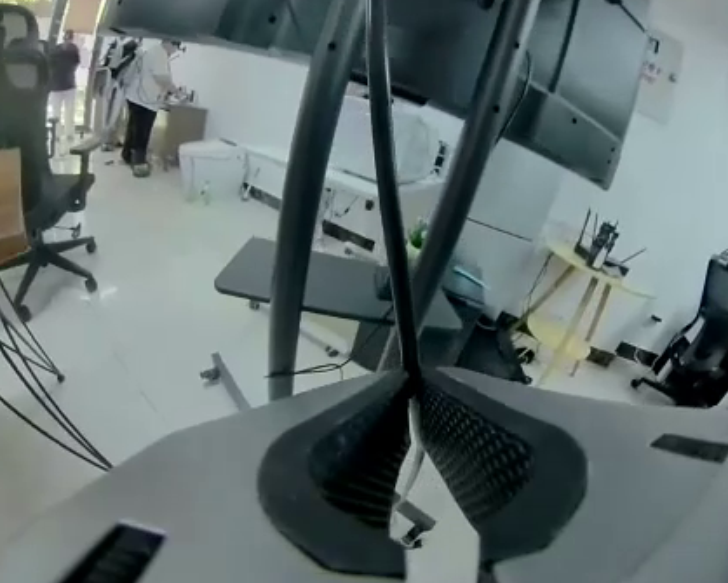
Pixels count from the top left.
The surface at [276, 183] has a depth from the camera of 2354 millimetres.
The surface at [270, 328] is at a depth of 429 millimetres.
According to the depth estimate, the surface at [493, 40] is 207 millimetres from the camera.
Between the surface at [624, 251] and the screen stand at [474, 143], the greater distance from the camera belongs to the surface at [624, 251].
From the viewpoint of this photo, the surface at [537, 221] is 1032 millimetres away.
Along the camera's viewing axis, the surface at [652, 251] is 1020 millimetres out.
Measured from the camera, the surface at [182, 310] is 1172 millimetres away.
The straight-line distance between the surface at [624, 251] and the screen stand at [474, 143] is 1650 millimetres.
